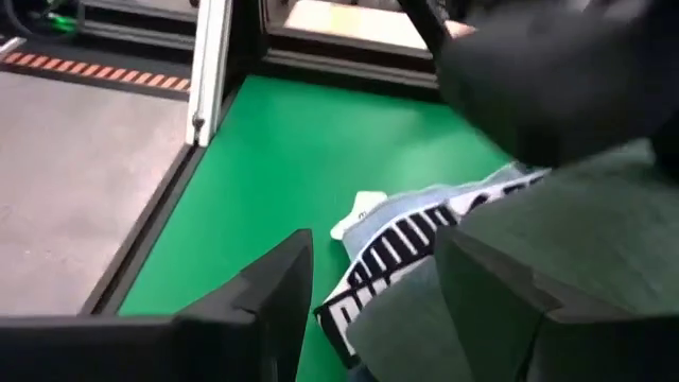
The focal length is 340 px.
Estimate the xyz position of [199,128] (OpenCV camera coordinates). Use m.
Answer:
(-0.114, -0.052, 0.283)

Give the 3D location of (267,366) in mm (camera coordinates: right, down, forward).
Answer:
(-13, 32, 62)

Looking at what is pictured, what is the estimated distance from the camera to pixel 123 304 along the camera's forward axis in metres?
0.20

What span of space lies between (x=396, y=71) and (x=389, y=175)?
131mm

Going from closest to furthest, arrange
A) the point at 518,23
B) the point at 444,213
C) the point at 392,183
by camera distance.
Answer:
the point at 518,23
the point at 444,213
the point at 392,183

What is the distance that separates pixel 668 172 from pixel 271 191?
0.723 ft

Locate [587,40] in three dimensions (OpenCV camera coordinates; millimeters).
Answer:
(56, -34, 77)

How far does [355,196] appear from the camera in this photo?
0.859 ft

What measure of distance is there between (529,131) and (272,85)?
0.30 metres

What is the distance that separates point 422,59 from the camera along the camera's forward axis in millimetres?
345

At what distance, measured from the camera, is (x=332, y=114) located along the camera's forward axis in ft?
1.06

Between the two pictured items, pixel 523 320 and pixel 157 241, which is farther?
pixel 157 241

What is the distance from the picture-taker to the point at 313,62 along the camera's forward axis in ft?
1.15

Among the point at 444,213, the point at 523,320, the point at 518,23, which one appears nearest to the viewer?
the point at 523,320

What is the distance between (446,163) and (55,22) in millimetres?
408

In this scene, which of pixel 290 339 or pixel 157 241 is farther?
pixel 157 241

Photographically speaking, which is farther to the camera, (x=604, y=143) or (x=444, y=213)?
(x=444, y=213)

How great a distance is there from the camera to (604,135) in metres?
0.08

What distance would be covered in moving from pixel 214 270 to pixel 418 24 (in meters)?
0.25

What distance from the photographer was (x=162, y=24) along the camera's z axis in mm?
354

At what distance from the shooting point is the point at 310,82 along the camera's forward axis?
1.150 feet

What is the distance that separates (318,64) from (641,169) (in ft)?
0.92

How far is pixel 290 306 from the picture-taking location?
0.08 metres
